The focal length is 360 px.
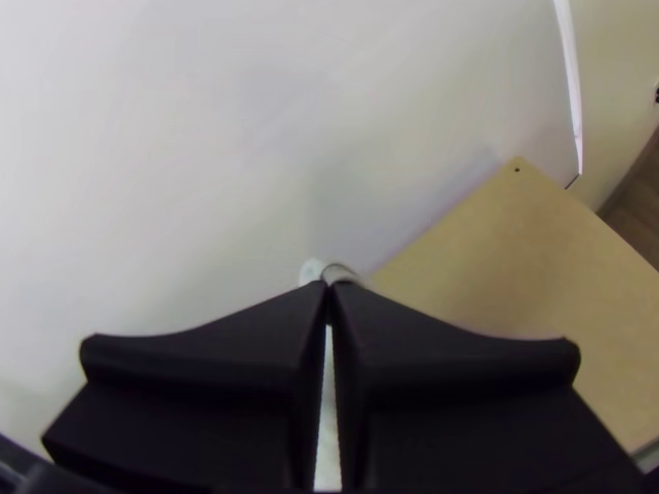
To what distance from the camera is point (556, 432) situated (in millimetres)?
34

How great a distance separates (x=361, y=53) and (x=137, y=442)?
41.4 cm

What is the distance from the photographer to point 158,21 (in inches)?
10.22

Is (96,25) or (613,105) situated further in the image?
(613,105)

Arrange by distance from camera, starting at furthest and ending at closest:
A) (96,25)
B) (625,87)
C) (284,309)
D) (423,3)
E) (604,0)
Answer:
(625,87) → (604,0) → (423,3) → (96,25) → (284,309)

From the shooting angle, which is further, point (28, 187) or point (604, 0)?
point (604, 0)

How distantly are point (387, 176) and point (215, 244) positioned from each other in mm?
261

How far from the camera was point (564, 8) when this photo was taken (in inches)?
15.72

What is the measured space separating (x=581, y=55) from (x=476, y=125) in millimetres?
298

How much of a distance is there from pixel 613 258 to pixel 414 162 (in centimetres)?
31.4

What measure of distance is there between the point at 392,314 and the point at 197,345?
0.126ft

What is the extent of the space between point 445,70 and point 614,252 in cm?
32.3

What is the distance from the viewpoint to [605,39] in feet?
1.53

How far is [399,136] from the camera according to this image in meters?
0.46

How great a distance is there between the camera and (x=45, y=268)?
386 mm

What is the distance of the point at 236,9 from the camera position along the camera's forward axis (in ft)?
0.92

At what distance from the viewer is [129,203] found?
1.248 feet

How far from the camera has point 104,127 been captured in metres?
0.31

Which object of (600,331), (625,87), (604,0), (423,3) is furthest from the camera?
(625,87)

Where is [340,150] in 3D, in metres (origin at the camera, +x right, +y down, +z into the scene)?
(0.014, -0.123, 0.444)

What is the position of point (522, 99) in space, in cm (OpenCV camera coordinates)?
(33.5, -24.2, 50.9)

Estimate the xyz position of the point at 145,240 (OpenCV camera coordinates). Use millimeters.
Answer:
(-240, -2, 423)

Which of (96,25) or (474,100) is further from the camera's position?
(474,100)
